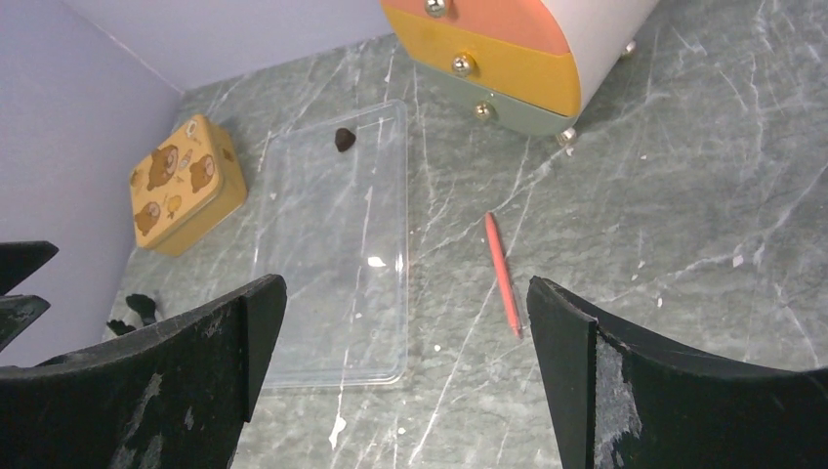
### Do you know how far the fingertips are from the red stick at (501, 271)? In millimetres, please.
323

